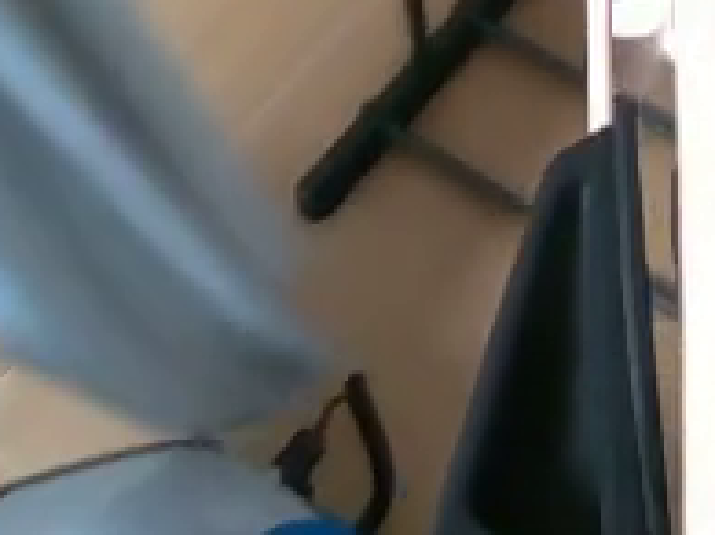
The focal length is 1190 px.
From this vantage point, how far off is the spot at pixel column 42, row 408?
~113.2 centimeters
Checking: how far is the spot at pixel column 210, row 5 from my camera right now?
~127.7 centimeters
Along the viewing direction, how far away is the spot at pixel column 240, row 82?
~123.6 centimeters
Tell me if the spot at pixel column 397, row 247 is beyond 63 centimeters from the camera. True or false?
true
